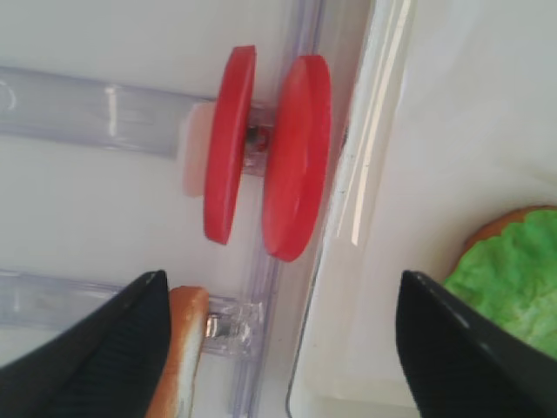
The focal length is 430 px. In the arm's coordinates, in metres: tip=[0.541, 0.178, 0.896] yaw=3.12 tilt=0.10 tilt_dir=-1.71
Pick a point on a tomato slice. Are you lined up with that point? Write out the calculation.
Tomato slice: at (298, 151)
Going straight down, the gripper lands at: (280, 238)
Gap right in the image ≈ 0.006 m
Gap up in the image ≈ 0.032 m
Image right, in the arm's axes = (cos(yaw), sin(yaw)) = (cos(3.12), sin(3.12)) = (-1.000, 0.022)
Image up, in the arm's axes = (-sin(yaw), cos(yaw)) = (-0.022, -1.000)
Move = gap right · image right + gap up · image up = 0.006 · (-1.000, 0.022) + 0.032 · (-0.022, -1.000) = (-0.007, -0.032) m
Goal = tip + move = (0.541, 0.178) + (-0.007, -0.032) = (0.534, 0.146) m
Length of the move = √((-0.007)² + (-0.032)²) = 0.033 m
Lined up (within 0.02 m)? 0.033 ≥ 0.02, so no
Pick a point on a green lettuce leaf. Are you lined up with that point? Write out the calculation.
Green lettuce leaf: at (506, 278)
Going straight down, the gripper lands at: (280, 238)
Gap right in the image ≈ 0.119 m
Gap up in the image ≈ -0.047 m
Image right, in the arm's axes = (cos(yaw), sin(yaw)) = (cos(3.12), sin(3.12)) = (-1.000, 0.022)
Image up, in the arm's axes = (-sin(yaw), cos(yaw)) = (-0.022, -1.000)
Move = gap right · image right + gap up · image up = 0.119 · (-1.000, 0.022) + (-0.047) · (-0.022, -1.000) = (-0.118, 0.050) m
Goal = tip + move = (0.541, 0.178) + (-0.118, 0.050) = (0.423, 0.228) m
Length of the move = √((-0.118)² + 0.050²) = 0.128 m
Lined up (within 0.02 m)? 0.128 ≥ 0.02, so no
